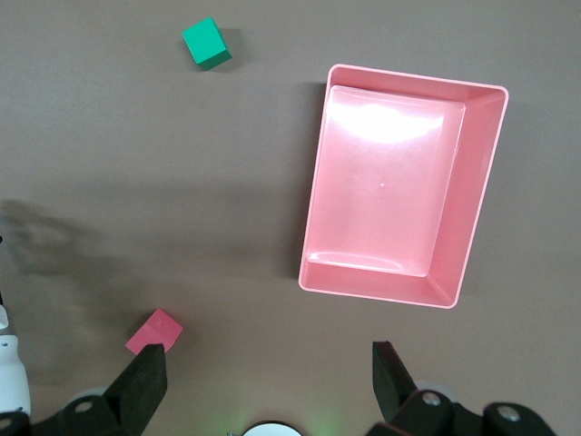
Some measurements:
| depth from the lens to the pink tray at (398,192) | 59.3 cm |
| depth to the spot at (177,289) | 64.8 cm |
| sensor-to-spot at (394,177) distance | 58.8 cm |
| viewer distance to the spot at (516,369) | 66.3 cm |
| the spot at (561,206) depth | 59.0 cm |
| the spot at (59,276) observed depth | 64.9 cm |
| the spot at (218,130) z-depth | 58.1 cm |
